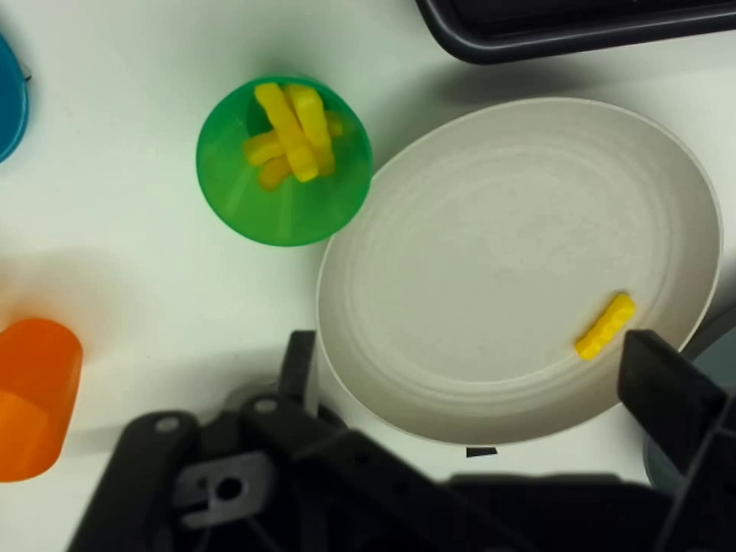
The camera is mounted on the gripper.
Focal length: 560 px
### Estimate how far from the lens the surface at (717, 366) is. Tell me briefly.
16.9 inches or so.

### Along the viewing direction, how far away is the green cup at (282, 215)? Tell me briefly.
11.2 inches or so.

### what's the real distance the green cup at (282, 215) to the surface at (153, 290)
Tell me briefly.
roughly 5.1 inches

### When you look at this picture and think about how far things are from the camera, which would you say is nearer, the surface at (283, 241) or the surface at (153, 290)? Tell me briefly.
The surface at (283, 241) is closer to the camera.

### ok so the surface at (455, 80) and the round pale plate at (493, 245), which one is further away from the camera in this shot
Tell me briefly.
I'd go with the round pale plate at (493, 245).

